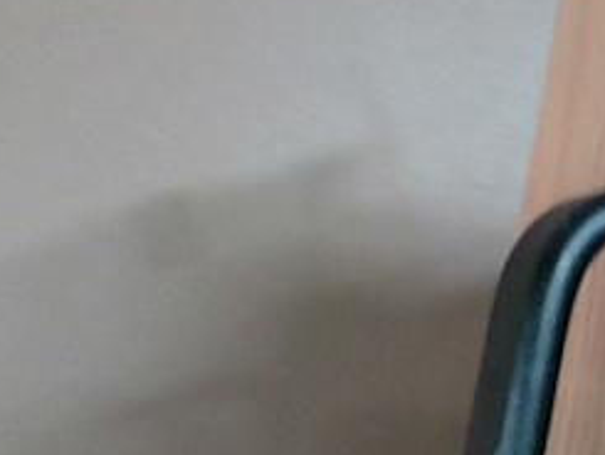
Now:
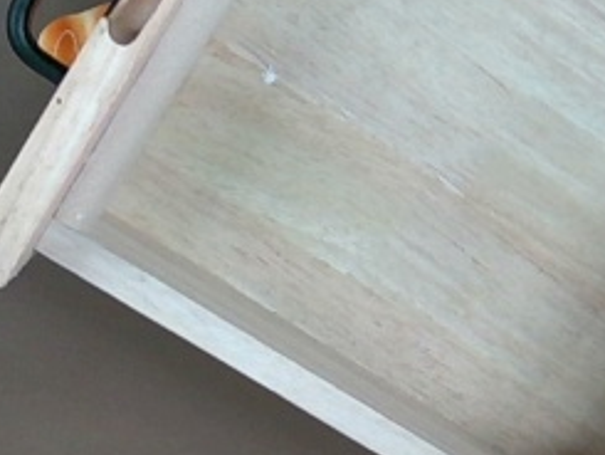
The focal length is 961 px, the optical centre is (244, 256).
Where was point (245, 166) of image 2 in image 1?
out of view
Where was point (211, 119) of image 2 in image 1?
out of view
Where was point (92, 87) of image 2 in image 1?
out of view
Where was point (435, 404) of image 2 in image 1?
out of view
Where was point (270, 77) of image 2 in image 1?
out of view
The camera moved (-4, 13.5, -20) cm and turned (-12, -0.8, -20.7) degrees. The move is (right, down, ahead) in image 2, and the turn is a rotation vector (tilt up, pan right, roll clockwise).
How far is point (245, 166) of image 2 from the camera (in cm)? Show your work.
Match in image 1: out of view, so can't triangulate
Depth ≈ 39.7 cm
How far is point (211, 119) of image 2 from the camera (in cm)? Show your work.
Match in image 1: out of view, so can't triangulate
Depth ≈ 39.2 cm
